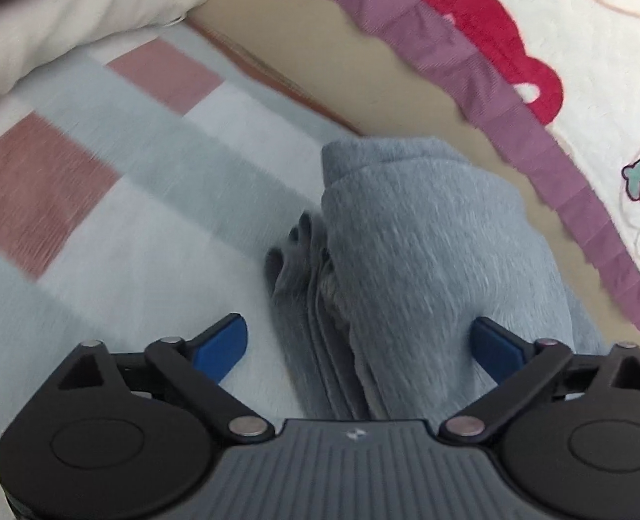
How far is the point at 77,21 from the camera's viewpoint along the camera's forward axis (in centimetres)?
13.5

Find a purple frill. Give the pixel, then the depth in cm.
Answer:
(494, 99), 25.3 cm

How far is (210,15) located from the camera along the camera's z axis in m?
0.248

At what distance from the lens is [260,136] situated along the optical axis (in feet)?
0.766

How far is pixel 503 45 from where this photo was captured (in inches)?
8.69

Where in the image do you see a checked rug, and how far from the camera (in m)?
[101,205], 0.142 m

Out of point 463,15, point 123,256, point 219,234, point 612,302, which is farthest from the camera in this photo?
point 612,302

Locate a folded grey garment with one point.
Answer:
(423, 244)

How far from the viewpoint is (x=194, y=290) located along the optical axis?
0.497 feet

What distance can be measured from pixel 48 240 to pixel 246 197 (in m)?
0.107

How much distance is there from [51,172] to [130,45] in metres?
0.126

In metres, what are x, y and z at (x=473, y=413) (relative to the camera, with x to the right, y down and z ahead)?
(0.030, 0.031, 0.065)

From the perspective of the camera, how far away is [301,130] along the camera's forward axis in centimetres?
26.5

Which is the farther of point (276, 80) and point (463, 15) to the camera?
point (276, 80)

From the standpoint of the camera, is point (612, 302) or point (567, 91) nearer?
point (567, 91)

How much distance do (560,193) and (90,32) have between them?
0.395 m

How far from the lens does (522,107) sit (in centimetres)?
25.2

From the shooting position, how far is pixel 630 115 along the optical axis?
0.226 meters

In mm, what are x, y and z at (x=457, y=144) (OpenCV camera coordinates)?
(116, -99, 294)

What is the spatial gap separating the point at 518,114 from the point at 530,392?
26.6 centimetres
